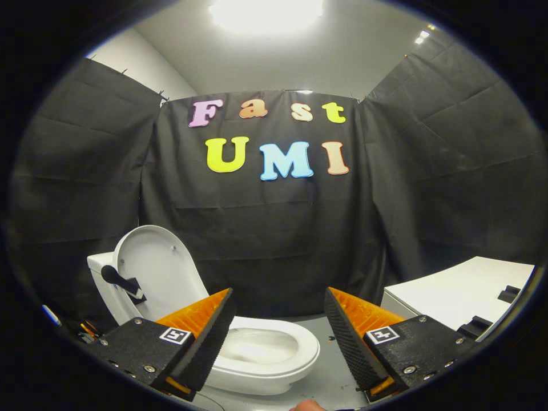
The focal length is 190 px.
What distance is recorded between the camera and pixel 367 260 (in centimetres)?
111.7

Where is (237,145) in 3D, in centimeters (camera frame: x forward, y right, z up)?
(139.0, -28.9, 54.5)

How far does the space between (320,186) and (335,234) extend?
398 millimetres

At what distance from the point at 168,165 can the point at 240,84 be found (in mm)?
1957

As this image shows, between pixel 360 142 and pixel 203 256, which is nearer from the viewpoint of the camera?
pixel 203 256

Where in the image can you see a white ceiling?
(337, 57)

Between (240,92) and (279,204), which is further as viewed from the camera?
(240,92)

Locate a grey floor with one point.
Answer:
(327, 377)

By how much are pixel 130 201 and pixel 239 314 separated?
1.186 m

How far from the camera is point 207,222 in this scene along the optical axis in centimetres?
121.8

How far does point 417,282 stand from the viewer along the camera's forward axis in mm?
415

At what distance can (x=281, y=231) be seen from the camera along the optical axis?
1.213m

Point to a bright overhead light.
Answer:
(265, 12)

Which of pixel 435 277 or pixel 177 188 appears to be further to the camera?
pixel 177 188

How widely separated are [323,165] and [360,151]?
351mm

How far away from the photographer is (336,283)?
45.50 inches

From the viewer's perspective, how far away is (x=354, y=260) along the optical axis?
1189 millimetres

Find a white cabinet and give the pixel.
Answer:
(459,299)

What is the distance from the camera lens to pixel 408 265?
2.561ft

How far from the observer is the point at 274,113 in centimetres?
145.3

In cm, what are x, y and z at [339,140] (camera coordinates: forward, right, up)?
(137.2, 52.6, 61.7)
